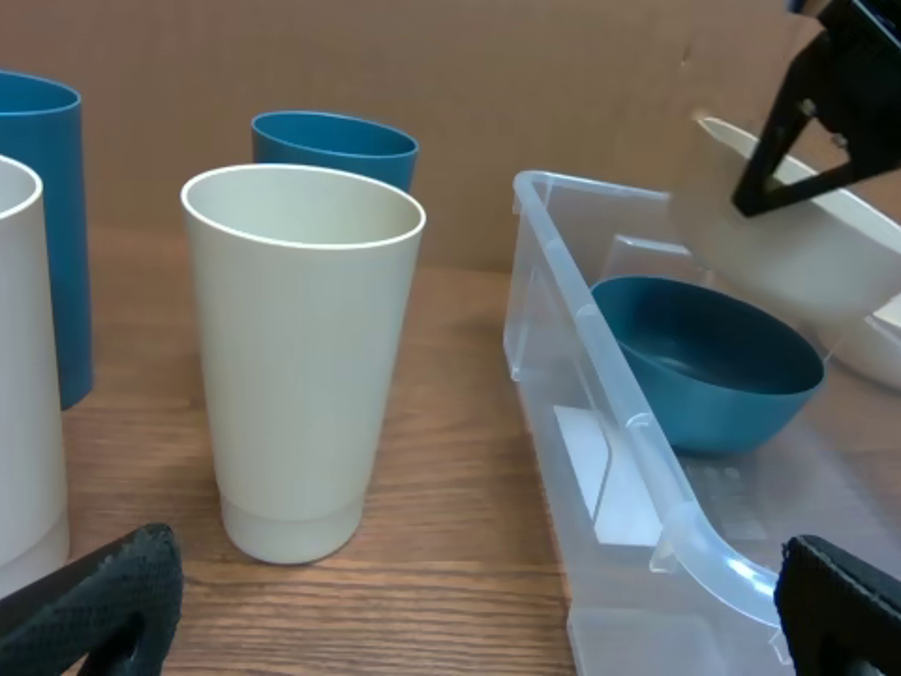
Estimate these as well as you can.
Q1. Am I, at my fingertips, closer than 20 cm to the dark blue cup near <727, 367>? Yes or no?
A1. no

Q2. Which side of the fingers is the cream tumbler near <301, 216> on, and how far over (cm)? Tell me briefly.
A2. Approximately 8.0 cm left.

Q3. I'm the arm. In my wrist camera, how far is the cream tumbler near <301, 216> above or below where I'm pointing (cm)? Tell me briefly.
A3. 0.3 cm up relative to the gripper axis.

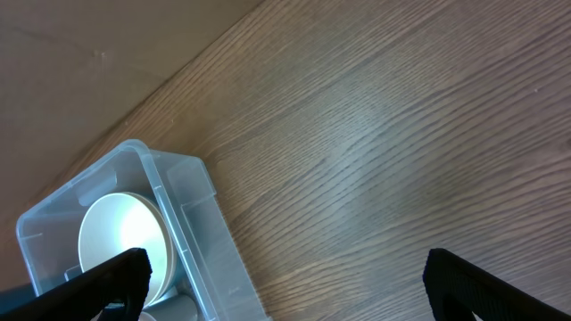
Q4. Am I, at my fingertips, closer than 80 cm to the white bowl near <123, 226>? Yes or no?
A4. yes

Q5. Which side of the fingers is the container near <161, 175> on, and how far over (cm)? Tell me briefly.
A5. Approximately 14.7 cm left.

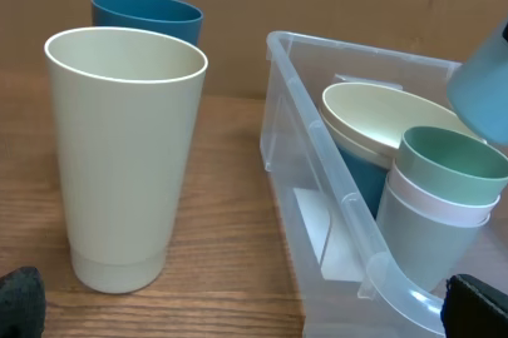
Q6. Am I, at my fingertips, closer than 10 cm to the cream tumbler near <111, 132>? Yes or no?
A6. no

